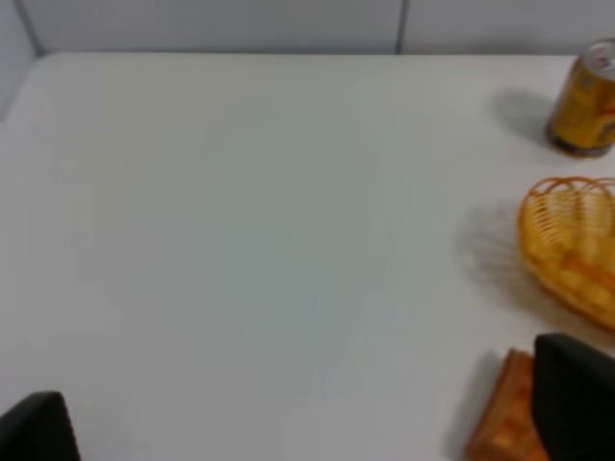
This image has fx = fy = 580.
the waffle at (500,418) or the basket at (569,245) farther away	the basket
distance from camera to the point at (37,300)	43.3 cm
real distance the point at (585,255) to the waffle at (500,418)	14.9 cm
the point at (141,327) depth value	42.0 cm
